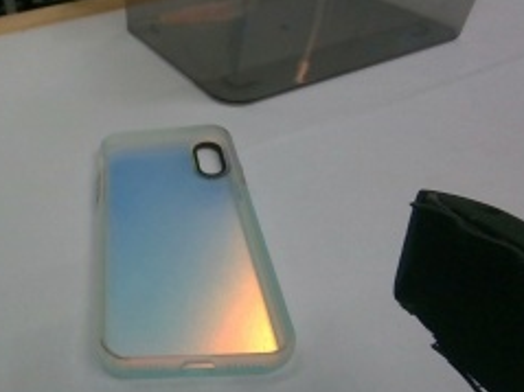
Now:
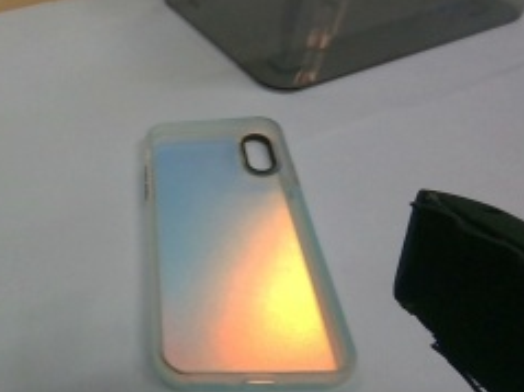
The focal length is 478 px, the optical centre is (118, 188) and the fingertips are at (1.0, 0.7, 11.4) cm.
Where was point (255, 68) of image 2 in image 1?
[209, 85]
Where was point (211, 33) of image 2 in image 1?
[170, 56]
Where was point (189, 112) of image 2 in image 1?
[144, 124]
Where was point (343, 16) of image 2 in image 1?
[293, 38]
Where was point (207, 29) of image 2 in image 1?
[166, 52]
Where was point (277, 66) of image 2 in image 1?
[230, 82]
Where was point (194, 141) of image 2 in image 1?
[147, 149]
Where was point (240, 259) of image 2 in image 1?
[187, 253]
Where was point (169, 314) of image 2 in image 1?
[114, 305]
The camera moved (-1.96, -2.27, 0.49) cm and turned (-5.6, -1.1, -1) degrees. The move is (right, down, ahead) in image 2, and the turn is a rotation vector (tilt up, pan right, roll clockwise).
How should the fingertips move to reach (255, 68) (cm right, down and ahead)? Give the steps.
Match in image 1: (209, 85)
Lens distortion: small
Corrected for the turn = (209, 85) rotated by (5.6, 1.1, 1) degrees = (223, 36)
Shift in x = 223 − 255 = -32 px
Pixels from centre = 223 − 118 = 105 px
Depth = (focal length × move right − pixels from centre × move ahead) / shift = (478 × (-1.96) − 105 × 0.49) / (-32) = (-936.88 − 51.45) / (-32) = -988.33 / (-32) = 30.9 cm
Right of the camera = (x − centre x) × depth / focal length = (255 − 118) × 30.9 / 478 = 8.9 cm
Down from the camera = (y − centre y) × depth / focal length = (68 − 188) × 30.9 / 478 = -7.8 cm
From the fingertips = (right, down, depth) − fingertips = (8.9, -7.8, 30.9) − (1.0, 0.7, 11.4) = (7.9, -8.5, 19.5) cm
Between the fingers? no
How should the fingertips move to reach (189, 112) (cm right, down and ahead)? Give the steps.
Match in image 1: (144, 124)
Lens distortion: small
Corrected for the turn = (144, 124) rotated by (5.6, 1.1, 1) degrees = (155, 76)
Shift in y = 76 − 112 = -36 px
Pixels from centre = 76 − 188 = -112 px
Depth = (focal length × move down − pixels from centre × move ahead) / shift = (478 × (-2.27) − (-112) × 0.49) / (-36) = (-1085.06 − (-54.88)) / (-36) = -1030.18 / (-36) = 28.6 cm
Right of the camera = (x − centre x) × depth / focal length = (189 − 118) × 28.6 / 478 = 4.2 cm
Down from the camera = (y − centre y) × depth / focal length = (112 − 188) × 28.6 / 478 = -4.5 cm
From the fingertips = (right, down, depth) − fingertips = (4.2, -4.5, 28.6) − (1.0, 0.7, 11.4) = (3.2, -5.2, 17.2) cm
Between the fingers? no
